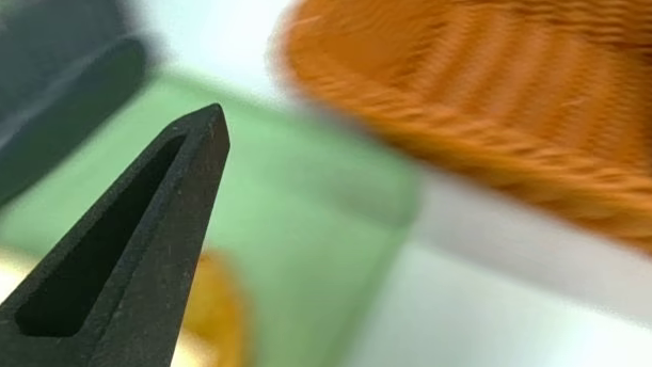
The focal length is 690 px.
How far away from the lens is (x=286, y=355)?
0.33 meters

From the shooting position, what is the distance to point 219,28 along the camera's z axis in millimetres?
463

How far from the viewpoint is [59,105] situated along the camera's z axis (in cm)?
37.4

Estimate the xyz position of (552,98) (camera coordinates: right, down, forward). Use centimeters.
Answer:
(13.4, -5.0, 39.5)

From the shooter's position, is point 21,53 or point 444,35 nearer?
point 21,53

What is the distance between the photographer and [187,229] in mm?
105

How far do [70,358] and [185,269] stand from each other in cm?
3.1

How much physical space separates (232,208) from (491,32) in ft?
0.64

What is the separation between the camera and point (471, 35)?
1.395 ft

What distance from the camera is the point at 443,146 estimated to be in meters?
0.30

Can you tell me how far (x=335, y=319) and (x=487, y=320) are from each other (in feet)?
0.24

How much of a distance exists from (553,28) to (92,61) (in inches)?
10.71

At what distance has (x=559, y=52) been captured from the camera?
414mm

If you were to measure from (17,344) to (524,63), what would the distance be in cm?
37.9

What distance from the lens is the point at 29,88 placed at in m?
0.38

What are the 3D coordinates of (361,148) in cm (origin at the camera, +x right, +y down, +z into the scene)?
(2.1, -2.0, 39.4)

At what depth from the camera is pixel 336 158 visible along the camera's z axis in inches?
15.50

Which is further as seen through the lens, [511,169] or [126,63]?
[126,63]

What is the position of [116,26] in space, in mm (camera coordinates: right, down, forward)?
(-113, -87, 397)

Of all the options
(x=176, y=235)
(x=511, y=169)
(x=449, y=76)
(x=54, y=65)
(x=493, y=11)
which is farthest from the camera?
(x=493, y=11)

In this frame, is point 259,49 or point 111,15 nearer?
point 111,15

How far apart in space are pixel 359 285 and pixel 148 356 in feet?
0.86

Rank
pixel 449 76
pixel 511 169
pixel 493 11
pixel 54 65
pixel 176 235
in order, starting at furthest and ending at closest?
1. pixel 493 11
2. pixel 449 76
3. pixel 54 65
4. pixel 511 169
5. pixel 176 235
